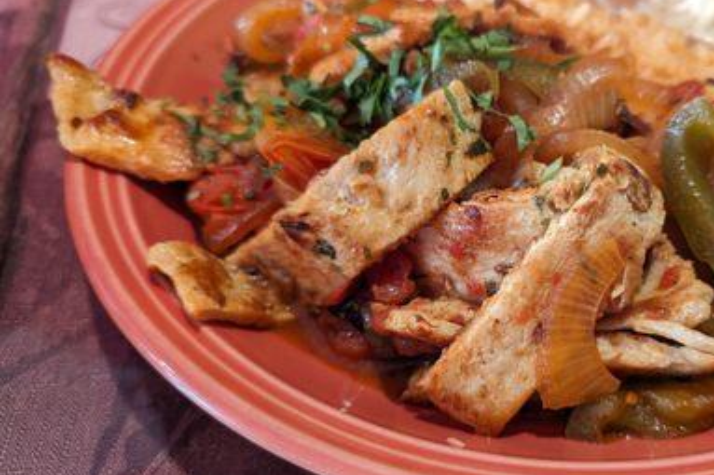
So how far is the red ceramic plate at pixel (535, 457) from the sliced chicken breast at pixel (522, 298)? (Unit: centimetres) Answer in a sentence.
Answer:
The red ceramic plate at pixel (535, 457) and the sliced chicken breast at pixel (522, 298) sit about 4.4 centimetres from each other.
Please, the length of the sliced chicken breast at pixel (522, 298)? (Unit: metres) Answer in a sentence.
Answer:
At its longest, the sliced chicken breast at pixel (522, 298) measures roughly 0.087 metres.
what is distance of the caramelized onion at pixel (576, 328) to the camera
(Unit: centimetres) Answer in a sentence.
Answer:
Seen from the camera, the caramelized onion at pixel (576, 328) lies at a depth of 31.0 centimetres.
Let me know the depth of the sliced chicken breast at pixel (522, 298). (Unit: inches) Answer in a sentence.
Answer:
The depth of the sliced chicken breast at pixel (522, 298) is 12.2 inches.
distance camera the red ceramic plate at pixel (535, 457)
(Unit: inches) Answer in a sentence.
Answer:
The red ceramic plate at pixel (535, 457) has a depth from the camera of 11.8 inches.
